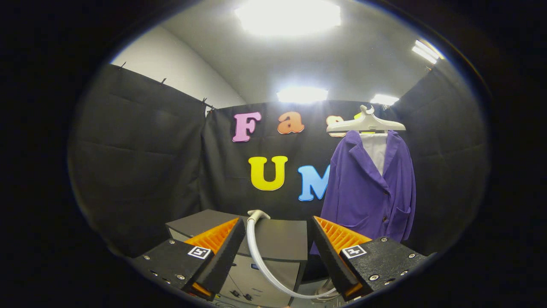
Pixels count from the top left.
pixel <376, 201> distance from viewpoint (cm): 39.7
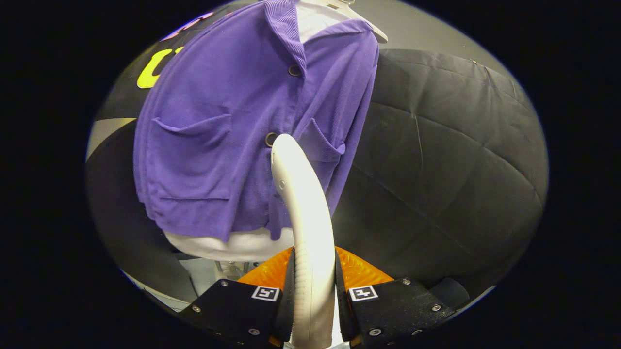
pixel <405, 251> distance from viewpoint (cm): 47.7
